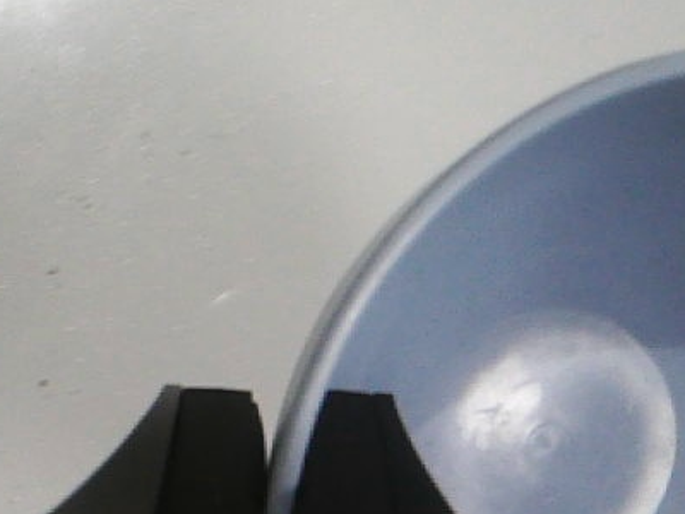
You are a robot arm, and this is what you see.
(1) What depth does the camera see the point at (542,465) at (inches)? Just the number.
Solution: 6.5
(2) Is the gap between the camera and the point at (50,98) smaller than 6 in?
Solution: No.
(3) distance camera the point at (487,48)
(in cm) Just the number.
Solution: 29.2
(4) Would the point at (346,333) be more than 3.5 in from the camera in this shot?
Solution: Yes.
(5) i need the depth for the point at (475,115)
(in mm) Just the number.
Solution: 288
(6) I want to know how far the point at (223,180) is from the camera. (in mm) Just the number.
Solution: 264
